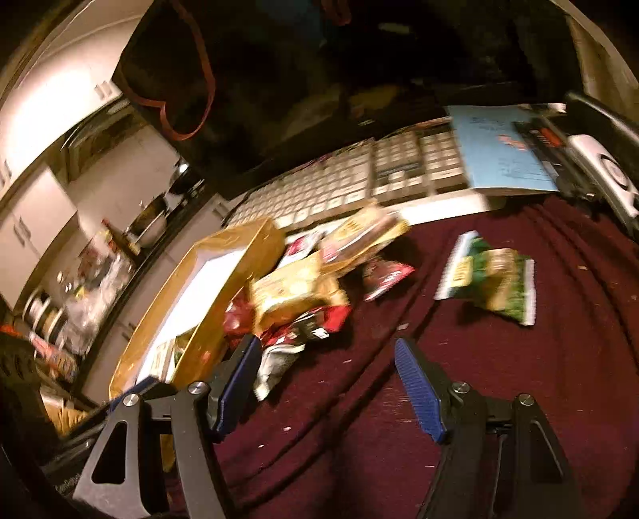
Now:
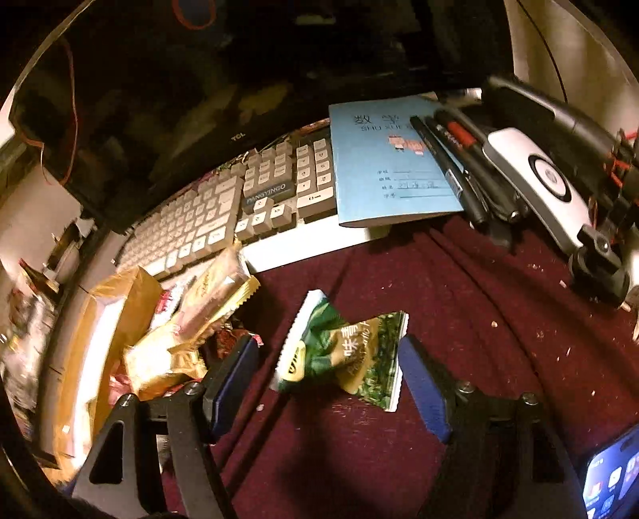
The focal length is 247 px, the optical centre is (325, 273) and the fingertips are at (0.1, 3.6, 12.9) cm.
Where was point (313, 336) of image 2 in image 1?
[476, 253]
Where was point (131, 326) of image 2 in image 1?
[252, 267]
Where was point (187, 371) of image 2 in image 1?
[326, 297]
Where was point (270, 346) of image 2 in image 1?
[416, 277]
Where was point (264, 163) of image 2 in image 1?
[394, 146]
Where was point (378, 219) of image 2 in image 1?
[501, 189]
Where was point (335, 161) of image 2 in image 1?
[462, 148]
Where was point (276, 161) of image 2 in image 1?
[406, 145]
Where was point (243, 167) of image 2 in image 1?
[373, 148]
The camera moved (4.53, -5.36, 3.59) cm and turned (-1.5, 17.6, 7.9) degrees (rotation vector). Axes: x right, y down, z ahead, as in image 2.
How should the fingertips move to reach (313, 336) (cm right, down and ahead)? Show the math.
Match in image 1: (476, 253)
Lens distortion: too large to triangulate
Depth by eye ≈ 10.7 cm
Right of the camera = (x - centre x) * depth / focal length = (313 - 325) * 10.7 / 247 = -0.5 cm
Down from the camera = (y - centre y) * depth / focal length = (336 - 273) * 10.7 / 247 = 2.7 cm
From the fingertips = (right, down, depth) - fingertips = (-0.5, 2.7, 10.7) - (0.1, 3.6, 12.9) = (-0.6, -0.9, -2.2) cm
Between the fingers? maybe
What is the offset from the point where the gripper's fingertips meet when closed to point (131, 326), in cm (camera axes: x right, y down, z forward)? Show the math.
Match in image 1: (252, 267)
Lens distortion: too large to triangulate
Depth by eye ≈ 19.0 cm
Right of the camera ≈ -19.8 cm
Down from the camera ≈ 5.4 cm
From the fingertips = (right, down, depth) - fingertips = (-19.8, 5.4, 19.0) - (0.1, 3.6, 12.9) = (-19.9, 1.8, 6.1) cm
Between the fingers? no
